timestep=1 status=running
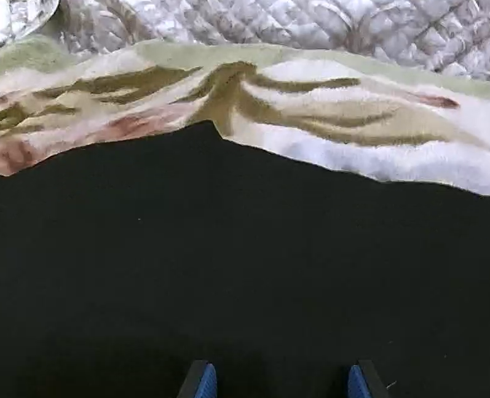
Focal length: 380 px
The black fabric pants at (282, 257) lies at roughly 15.7 cm from the camera.
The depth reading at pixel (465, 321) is 12.0 cm.
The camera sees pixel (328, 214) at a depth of 17.5 cm.
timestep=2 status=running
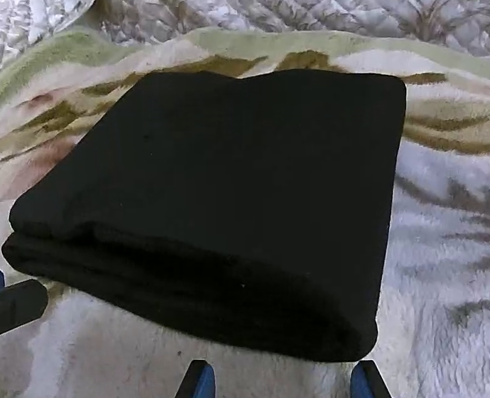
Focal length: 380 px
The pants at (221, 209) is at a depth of 14.3 cm.
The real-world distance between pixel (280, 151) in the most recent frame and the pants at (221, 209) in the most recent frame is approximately 4.7 cm.
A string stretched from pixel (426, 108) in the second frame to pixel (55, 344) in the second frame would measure 27.7 cm.
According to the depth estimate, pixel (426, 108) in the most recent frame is 25.1 cm from the camera.
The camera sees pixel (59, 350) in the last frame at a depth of 15.0 cm.
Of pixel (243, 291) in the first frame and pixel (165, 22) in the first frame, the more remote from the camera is pixel (165, 22) in the first frame.
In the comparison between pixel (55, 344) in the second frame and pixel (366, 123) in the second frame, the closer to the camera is pixel (55, 344) in the second frame.
